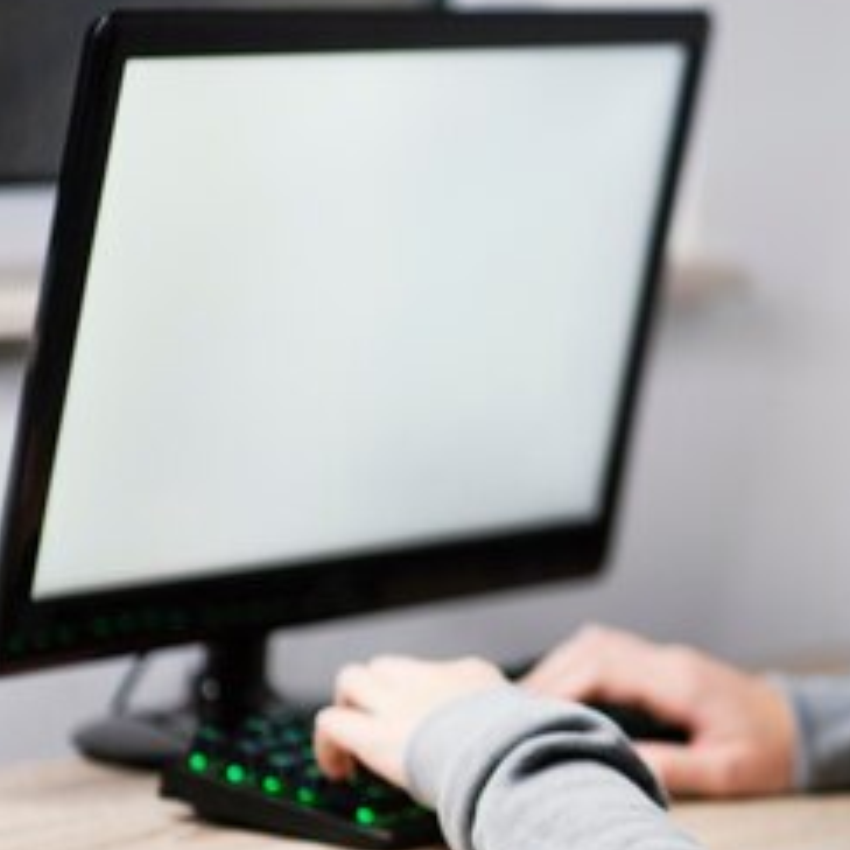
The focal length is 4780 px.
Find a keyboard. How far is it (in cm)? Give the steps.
Location: (302, 788)
Endpoints: (162, 788), (680, 739)
Apparent size = √((680 − 162)² + (788 − 739)²) = 520 px
Physical size ≈ 27.6 cm
Depth = focal length × physical size / apparent size = 4780 × 27.6 / 520 = 253.7 cm
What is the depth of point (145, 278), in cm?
253.9
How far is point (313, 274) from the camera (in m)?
2.650
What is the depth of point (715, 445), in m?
3.282
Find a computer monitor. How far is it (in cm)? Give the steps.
Location: (334, 327)
Endpoints: (5, 669), (669, 12)
Apparent size = √((669 − 5)² + (669 − 12)²) = 934 px
Physical size ≈ 52.3 cm
Depth = focal length × physical size / apparent size = 4780 × 52.3 / 934 = 267.7 cm
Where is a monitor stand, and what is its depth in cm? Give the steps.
Location: (180, 722)
Endpoints: (85, 757), (264, 662)
Apparent size = √((264 − 85)² + (757 − 662)²) = 203 px
Physical size ≈ 11.5 cm
Depth = focal length × physical size / apparent size = 4780 × 11.5 / 203 = 270.8 cm
